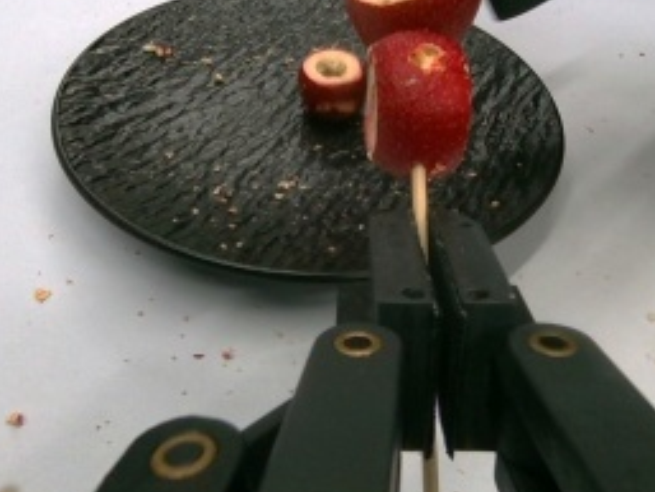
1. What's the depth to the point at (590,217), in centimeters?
approx. 22.2 cm
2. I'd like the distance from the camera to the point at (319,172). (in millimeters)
approx. 218 mm
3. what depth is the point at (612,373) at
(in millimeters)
approx. 62 mm
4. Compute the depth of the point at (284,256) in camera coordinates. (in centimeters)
approx. 17.3 cm
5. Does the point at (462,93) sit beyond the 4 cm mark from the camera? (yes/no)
yes
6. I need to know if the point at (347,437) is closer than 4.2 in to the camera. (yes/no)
yes
